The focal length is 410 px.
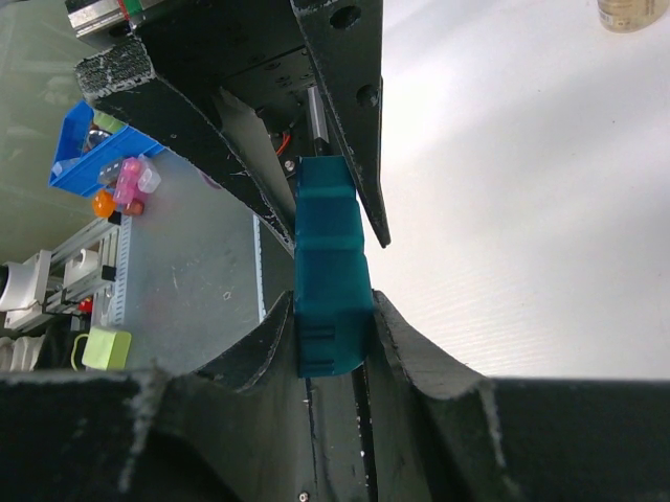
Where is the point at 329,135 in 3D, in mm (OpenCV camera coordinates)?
(-14, -158, 547)

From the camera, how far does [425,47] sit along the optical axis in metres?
0.487

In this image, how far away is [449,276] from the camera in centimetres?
39.5

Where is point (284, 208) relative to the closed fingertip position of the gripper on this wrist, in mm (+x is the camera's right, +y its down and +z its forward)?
(-22, -35, 20)

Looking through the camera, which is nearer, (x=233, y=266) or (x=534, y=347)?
(x=534, y=347)

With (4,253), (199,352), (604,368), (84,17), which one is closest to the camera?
(84,17)

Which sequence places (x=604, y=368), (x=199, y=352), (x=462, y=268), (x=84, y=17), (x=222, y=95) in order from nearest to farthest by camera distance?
(x=84, y=17)
(x=222, y=95)
(x=604, y=368)
(x=462, y=268)
(x=199, y=352)

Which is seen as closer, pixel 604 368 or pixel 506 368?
pixel 604 368

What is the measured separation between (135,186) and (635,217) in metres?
0.778

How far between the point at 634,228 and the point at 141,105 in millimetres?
351

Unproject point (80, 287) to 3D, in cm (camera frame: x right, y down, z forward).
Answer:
(-52.8, 6.8, 82.5)

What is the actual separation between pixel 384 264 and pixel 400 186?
8.9 cm

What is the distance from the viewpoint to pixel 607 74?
35.8cm

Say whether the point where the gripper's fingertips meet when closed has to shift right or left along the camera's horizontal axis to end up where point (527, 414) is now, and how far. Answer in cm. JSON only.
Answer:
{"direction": "right", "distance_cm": 1.6}

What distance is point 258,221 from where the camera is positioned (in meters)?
0.575

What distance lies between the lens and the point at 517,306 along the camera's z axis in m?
0.351

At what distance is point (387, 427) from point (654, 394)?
0.180 ft

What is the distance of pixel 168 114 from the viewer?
0.116 meters

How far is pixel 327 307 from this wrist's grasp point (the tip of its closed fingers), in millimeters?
32

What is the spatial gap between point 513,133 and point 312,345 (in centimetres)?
35.3

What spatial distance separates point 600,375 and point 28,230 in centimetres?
185.6

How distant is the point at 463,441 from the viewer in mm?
42

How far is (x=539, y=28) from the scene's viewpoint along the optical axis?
0.408 m

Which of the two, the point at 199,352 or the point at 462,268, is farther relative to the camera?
the point at 199,352

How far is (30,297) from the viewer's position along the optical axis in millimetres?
889

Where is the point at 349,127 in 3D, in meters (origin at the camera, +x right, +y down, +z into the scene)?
(0.003, -0.043, 0.138)

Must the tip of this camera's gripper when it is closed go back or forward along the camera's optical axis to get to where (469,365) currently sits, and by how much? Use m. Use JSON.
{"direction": "forward", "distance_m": 0.212}
